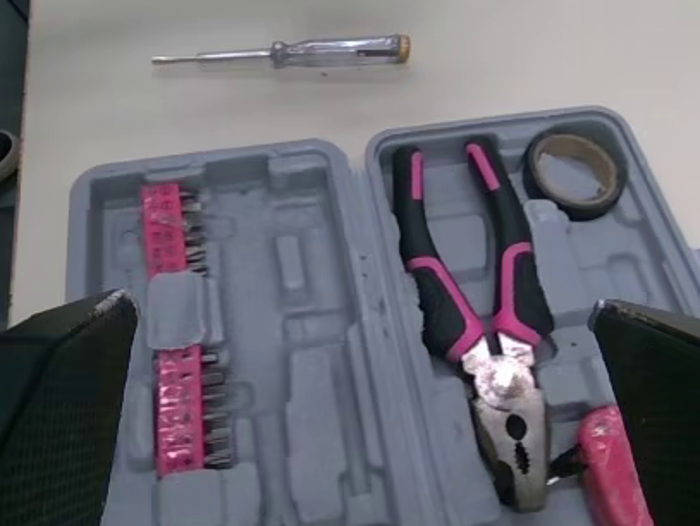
### how far between the spot at (257, 97) and the spot at (559, 320)
Use inches. No need to be exact. Format: JSON
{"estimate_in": 7}

### From where this photo was taken, how far away is the spot at (257, 97) (inches)? No need to be exact. Format: JSON
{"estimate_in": 13}

### Depth of the spot at (148, 303) from the viewer (inches)? No need to be exact. Format: JSON
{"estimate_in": 10}

### How far off is the spot at (95, 69) from whoever took this picture (inches)? No need to be exact. Format: JSON
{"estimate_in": 13}

### Estimate the camera's range to the spot at (647, 277). Use inches. No need to be exact. Format: JSON
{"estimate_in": 11}

